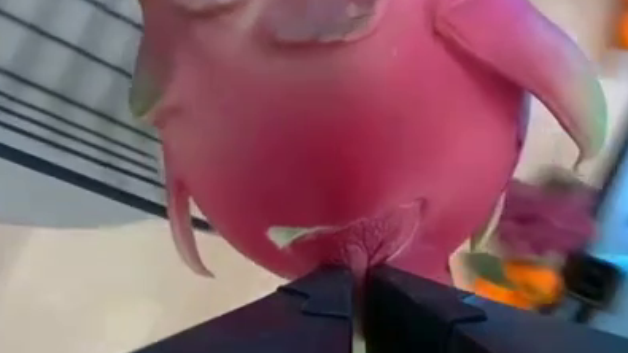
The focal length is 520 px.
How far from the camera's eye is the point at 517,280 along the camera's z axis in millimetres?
464

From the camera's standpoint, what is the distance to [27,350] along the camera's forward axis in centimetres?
31.3

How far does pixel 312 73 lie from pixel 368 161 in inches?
0.81

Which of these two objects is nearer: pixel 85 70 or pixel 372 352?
pixel 372 352

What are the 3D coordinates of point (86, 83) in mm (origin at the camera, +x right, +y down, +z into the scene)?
(-134, -55, 305)

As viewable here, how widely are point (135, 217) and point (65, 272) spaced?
0.176ft

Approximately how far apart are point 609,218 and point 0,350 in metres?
0.62

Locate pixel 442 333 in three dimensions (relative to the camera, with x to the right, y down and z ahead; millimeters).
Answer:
(16, 20, 64)

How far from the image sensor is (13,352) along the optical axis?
30.9 cm

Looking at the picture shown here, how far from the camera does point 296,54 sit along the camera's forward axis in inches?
3.81

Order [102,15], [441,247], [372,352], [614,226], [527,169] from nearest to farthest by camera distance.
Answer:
[372,352], [441,247], [102,15], [527,169], [614,226]

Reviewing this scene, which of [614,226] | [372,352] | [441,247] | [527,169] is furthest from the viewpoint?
[614,226]

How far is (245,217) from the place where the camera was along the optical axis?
11.0cm

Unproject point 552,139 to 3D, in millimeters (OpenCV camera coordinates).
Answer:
(239, -37, 517)

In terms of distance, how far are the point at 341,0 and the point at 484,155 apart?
0.04 m

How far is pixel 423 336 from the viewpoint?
7.0 cm

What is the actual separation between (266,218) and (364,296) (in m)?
0.03

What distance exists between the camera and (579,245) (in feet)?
1.59

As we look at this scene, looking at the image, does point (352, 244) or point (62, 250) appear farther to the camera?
point (62, 250)

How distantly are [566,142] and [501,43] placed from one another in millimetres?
484

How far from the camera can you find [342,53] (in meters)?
0.10

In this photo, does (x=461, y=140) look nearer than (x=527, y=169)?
Yes

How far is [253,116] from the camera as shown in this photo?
102 millimetres
